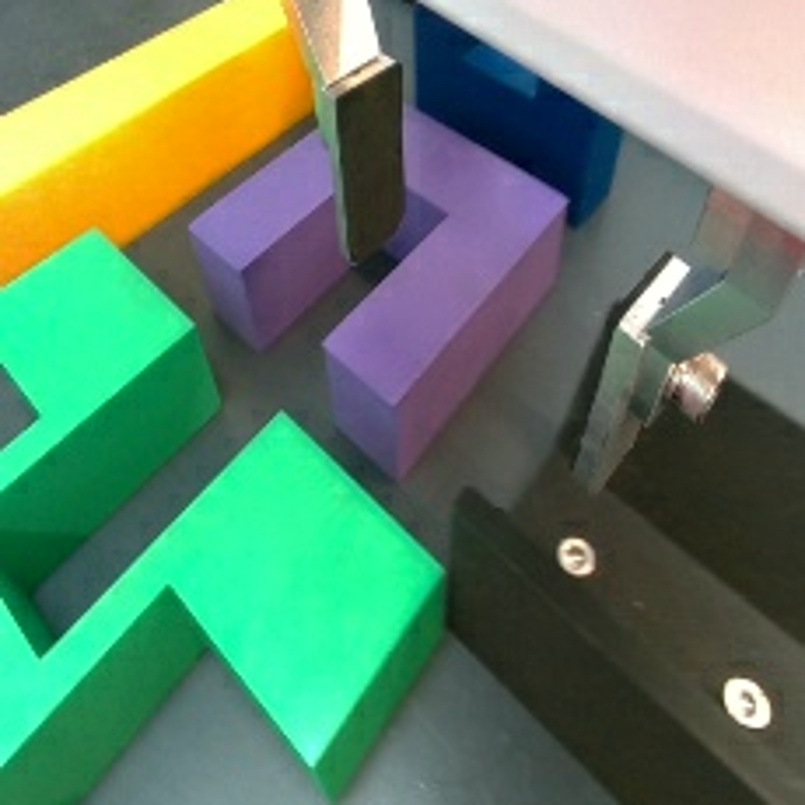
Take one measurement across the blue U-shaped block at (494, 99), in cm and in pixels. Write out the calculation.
True size ~ 10.1 cm
Edge pixels: (418, 42), (606, 183)
Size in the image = sqrt((606 - 418)**2 + (183 - 42)**2) = 235 px
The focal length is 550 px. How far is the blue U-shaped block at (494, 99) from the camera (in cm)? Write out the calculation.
Distance = focal length * true size / size in the image = 550 * 10.1 / 235 = 23.6 cm
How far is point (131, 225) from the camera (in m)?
0.234
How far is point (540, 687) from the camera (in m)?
0.136
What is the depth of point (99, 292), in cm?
17.8
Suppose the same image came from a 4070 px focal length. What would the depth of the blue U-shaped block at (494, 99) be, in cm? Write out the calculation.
Distance = focal length * true size / size in the image = 4070 * 10.1 / 235 = 174.9 cm
